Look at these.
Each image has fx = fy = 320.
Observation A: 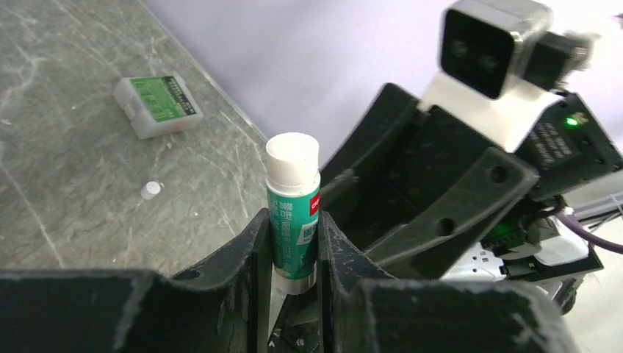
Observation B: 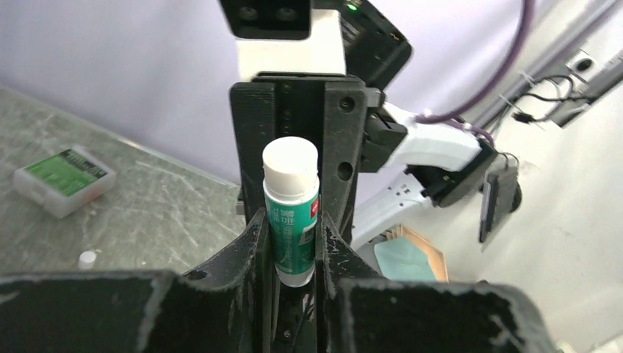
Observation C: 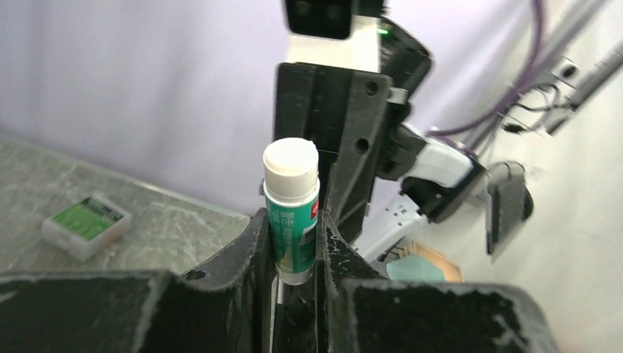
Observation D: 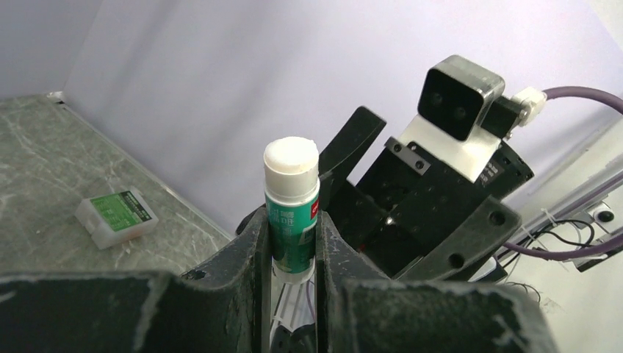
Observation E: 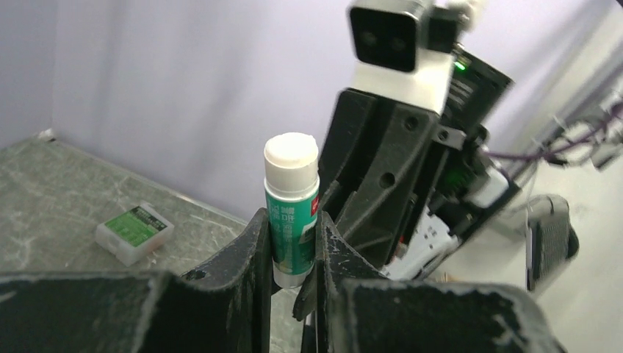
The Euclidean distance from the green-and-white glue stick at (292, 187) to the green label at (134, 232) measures 23.0 inches.
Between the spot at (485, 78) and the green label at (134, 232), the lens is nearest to the spot at (485, 78).
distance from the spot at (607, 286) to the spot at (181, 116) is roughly 62.9 inches
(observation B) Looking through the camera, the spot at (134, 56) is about 24.4 inches away.
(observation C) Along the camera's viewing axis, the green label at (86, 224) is 21.4 inches out.
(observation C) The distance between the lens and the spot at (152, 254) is 23.8 inches.
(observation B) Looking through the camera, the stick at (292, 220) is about 4.3 inches away.
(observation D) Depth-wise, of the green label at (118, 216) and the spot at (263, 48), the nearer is the green label at (118, 216).
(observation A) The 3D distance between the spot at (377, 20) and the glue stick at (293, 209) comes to 21.6 inches.
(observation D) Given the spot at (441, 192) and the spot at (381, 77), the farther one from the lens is the spot at (381, 77).
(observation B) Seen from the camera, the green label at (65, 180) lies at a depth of 19.4 inches.
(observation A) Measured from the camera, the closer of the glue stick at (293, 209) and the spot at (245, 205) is the glue stick at (293, 209).
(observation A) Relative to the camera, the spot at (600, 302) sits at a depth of 41.1 inches.
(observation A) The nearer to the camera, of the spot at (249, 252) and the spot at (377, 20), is the spot at (249, 252).
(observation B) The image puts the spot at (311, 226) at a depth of 4.6 inches.
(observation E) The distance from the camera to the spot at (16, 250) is 20.0 inches.
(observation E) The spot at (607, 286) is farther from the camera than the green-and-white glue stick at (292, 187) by 42.8 inches.
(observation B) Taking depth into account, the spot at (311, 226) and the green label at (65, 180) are 21.2 inches apart.
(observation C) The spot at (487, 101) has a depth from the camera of 29.5 inches.
